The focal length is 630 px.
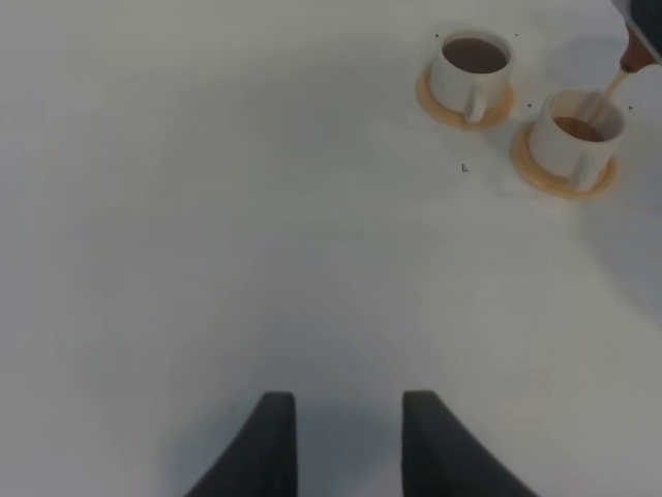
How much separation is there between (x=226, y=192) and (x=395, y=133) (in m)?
0.135

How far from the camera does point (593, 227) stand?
1.395 feet

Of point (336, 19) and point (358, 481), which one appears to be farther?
point (336, 19)

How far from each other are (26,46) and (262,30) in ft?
0.629

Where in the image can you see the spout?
[636, 53]

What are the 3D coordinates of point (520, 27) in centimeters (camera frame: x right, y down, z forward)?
(16.5, -18.9, 55.0)

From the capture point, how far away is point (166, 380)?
1.149ft

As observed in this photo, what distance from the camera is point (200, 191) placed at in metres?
0.432

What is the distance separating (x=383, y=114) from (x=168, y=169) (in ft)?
0.546

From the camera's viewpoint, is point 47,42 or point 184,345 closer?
point 184,345

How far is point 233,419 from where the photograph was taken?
0.339 m

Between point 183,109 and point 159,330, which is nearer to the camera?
point 159,330

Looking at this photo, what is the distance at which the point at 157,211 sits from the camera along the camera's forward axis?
1.380 feet

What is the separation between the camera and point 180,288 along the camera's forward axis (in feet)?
1.267

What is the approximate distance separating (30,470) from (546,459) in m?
0.264

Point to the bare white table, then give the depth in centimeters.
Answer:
(208, 229), 41.3 centimeters

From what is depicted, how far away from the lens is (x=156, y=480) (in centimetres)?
31.8

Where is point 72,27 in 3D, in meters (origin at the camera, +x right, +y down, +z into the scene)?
(-0.216, -0.183, 0.534)

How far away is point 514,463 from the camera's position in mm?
332
